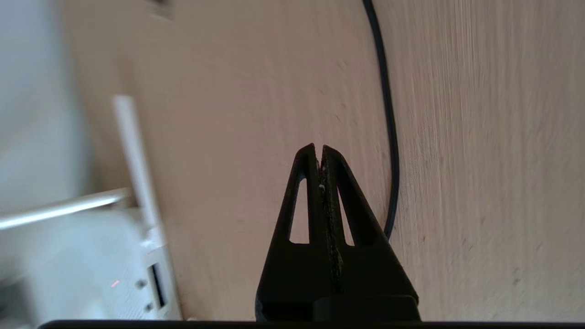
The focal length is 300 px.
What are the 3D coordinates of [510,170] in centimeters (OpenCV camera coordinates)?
(14.4, 0.3, 19.6)

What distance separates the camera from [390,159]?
0.231 metres

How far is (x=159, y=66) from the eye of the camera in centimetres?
32.8

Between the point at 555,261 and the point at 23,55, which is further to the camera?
the point at 23,55

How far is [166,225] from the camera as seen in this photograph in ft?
1.256

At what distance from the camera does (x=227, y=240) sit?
0.345m

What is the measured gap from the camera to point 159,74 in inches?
13.05

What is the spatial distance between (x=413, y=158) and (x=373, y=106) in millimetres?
50

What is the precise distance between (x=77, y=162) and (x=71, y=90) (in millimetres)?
93

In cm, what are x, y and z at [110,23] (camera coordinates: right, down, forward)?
(-21.2, -16.6, 34.4)

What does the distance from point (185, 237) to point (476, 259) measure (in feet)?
1.042

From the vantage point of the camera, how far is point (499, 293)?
8.57 inches

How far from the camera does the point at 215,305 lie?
0.384 meters

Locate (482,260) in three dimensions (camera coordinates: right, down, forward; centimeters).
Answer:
(14.0, 6.9, 21.8)

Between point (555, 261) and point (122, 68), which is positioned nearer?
point (555, 261)

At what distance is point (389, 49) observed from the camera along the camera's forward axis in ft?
0.700

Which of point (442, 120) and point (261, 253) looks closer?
point (442, 120)

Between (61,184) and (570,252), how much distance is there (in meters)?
0.498

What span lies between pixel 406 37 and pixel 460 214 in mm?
133

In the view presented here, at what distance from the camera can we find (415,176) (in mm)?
227

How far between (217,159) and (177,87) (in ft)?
0.295
